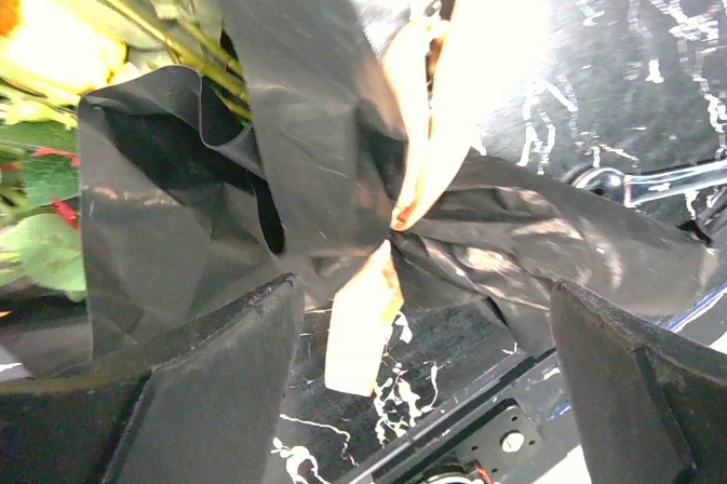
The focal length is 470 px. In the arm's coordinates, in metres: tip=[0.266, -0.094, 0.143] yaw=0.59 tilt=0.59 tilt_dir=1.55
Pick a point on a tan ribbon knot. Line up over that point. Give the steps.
Tan ribbon knot: pixel (399, 218)
Going straight down, the gripper lands at: (381, 224)
Gap right in the picture ≈ 0.014 m
Gap up in the picture ≈ -0.008 m
Picture right, in the arm's axes = (cos(yaw), sin(yaw)) = (cos(0.59), sin(0.59)) = (0.831, 0.556)
Picture up, in the arm's axes = (-sin(yaw), cos(yaw)) = (-0.556, 0.831)
Move = gap right * picture right + gap up * picture up = 0.014 * (0.831, 0.556) + (-0.008) * (-0.556, 0.831) = (0.016, 0.001) m
New position = tip + move = (0.266, -0.094) + (0.016, 0.001) = (0.282, -0.093) m
Length of the move = sqrt(0.016^2 + 0.001^2) = 0.016 m
Already lined up (within 0.02 m)? 0.016 < 0.02, so yes
